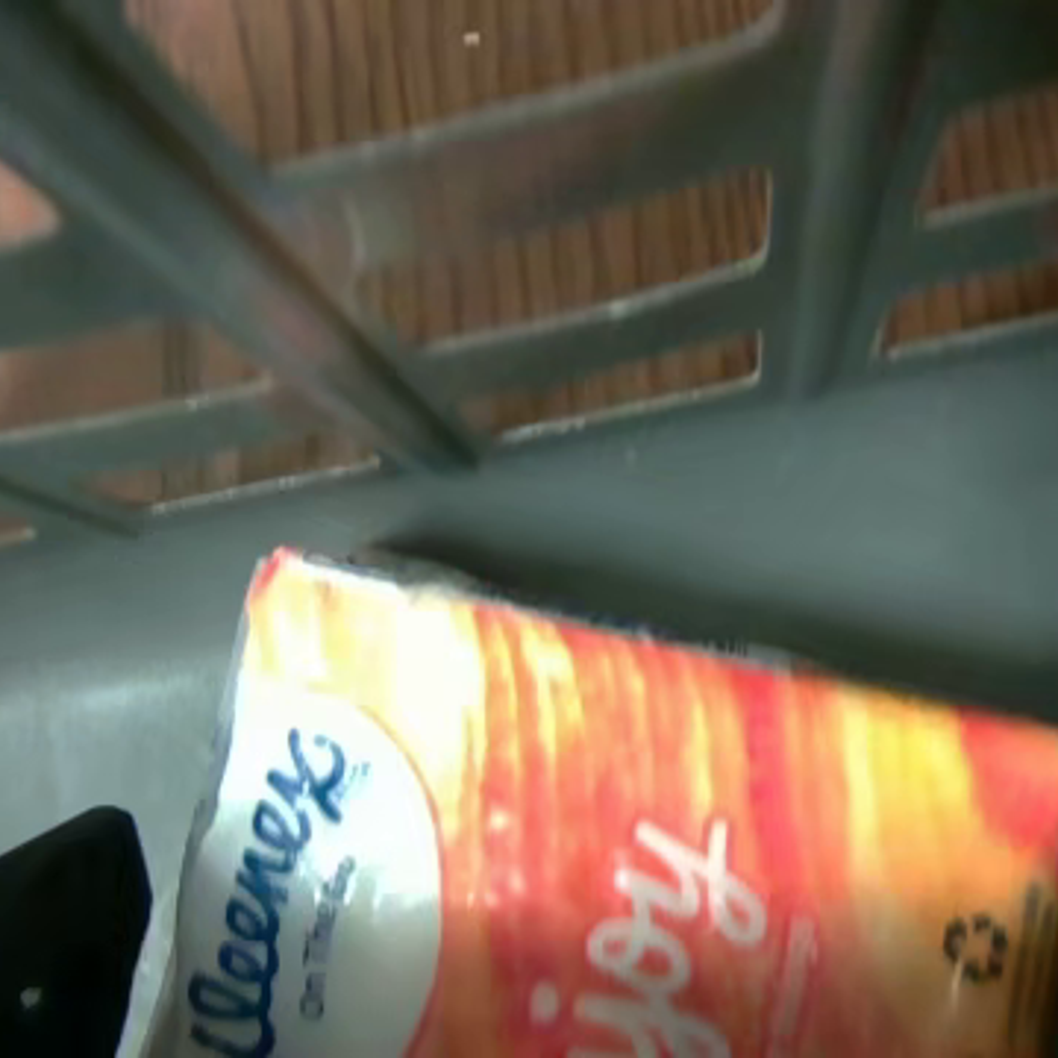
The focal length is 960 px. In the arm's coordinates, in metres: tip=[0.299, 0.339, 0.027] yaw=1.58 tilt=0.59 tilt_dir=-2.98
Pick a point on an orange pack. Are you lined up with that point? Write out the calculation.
Orange pack: pixel (589, 841)
Going straight down, the gripper lands at: (582, 867)
Gap right in the picture ≈ 0.003 m
Gap up in the picture ≈ 0.007 m
Picture right, in the arm's axes = (cos(yaw), sin(yaw)) = (cos(1.58), sin(1.58)) = (-0.009, 1.000)
Picture up, in the arm's axes = (-sin(yaw), cos(yaw)) = (-1.000, -0.009)
Move = gap right × picture right + gap up × picture up = 0.003 × (-0.009, 1.000) + 0.007 × (-1.000, -0.009) = (-0.007, 0.003) m
Target = tip + move = (0.299, 0.339) + (-0.007, 0.003) = (0.292, 0.342) m
Length of the move = √((-0.007)² + 0.003²) = 0.008 m
Lined up (within 0.02 m)? 0.008 < 0.02, so yes
